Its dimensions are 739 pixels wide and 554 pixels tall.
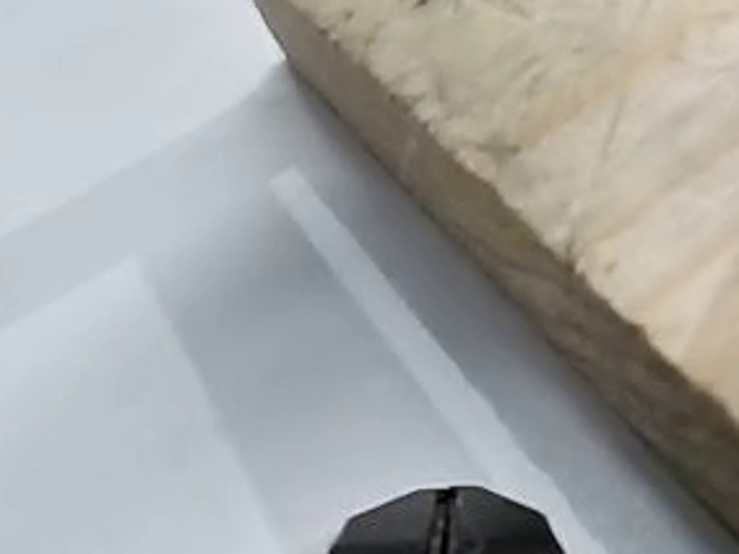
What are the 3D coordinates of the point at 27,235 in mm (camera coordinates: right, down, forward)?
(-77, -8, 194)

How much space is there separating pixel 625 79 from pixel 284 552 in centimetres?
8.0

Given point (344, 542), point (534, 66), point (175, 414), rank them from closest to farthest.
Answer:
1. point (344, 542)
2. point (534, 66)
3. point (175, 414)

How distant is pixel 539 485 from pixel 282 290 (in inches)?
2.61

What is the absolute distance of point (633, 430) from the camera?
0.340ft

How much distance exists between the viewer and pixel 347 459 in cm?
11.9

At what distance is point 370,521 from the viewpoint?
0.075m

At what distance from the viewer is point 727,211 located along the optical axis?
0.086 metres

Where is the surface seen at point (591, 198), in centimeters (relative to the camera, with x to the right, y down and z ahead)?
(2.6, -0.9, 9.6)

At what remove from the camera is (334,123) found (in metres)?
0.178

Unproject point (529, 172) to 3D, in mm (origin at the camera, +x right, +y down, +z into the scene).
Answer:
(20, -13, 103)

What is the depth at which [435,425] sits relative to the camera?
0.117 metres

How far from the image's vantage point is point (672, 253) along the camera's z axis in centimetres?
8.6

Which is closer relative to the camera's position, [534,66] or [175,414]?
[534,66]

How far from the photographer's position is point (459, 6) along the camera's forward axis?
136mm

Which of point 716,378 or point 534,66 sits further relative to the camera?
point 534,66

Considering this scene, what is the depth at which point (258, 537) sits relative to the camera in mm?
115

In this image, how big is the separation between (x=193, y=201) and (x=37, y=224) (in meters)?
0.041

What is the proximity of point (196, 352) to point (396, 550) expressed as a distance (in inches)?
3.40

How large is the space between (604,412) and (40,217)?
5.65 inches

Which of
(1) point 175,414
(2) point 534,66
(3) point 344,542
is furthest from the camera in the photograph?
(1) point 175,414
